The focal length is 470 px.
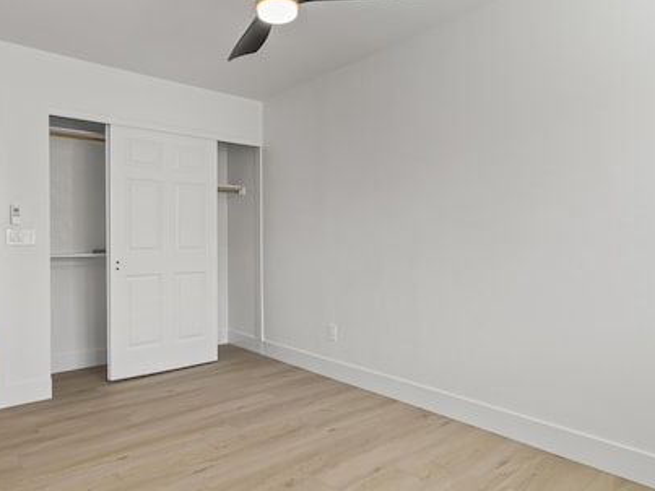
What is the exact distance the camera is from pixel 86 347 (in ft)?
13.9

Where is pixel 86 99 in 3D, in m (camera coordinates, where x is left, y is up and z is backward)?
(1.85, 1.11, -3.62)

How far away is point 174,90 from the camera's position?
4096mm

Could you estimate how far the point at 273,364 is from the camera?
4.26 metres

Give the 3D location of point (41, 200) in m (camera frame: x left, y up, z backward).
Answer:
(2.07, 0.32, -3.39)

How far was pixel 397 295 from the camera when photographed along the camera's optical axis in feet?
11.1

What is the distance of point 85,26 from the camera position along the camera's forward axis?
120 inches

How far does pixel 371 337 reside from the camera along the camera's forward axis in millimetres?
3587

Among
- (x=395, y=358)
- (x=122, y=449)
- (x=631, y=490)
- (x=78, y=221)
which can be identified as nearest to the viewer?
(x=631, y=490)

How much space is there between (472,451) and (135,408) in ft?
7.15

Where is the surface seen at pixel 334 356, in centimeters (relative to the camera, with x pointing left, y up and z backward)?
(-5, -92, -389)

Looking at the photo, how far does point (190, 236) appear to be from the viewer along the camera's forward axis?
4.25m

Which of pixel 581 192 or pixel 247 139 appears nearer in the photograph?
pixel 581 192

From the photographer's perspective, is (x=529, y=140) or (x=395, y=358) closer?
(x=529, y=140)

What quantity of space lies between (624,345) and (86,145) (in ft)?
14.0

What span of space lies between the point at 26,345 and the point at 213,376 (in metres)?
1.38

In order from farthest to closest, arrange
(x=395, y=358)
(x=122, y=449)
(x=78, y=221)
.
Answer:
(x=78, y=221)
(x=395, y=358)
(x=122, y=449)

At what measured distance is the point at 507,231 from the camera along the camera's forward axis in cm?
276

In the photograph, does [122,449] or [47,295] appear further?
[47,295]

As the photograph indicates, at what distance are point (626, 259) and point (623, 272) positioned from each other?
0.21 ft

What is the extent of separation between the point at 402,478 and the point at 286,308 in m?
2.30

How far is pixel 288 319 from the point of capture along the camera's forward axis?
4361 millimetres

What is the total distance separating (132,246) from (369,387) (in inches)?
88.0
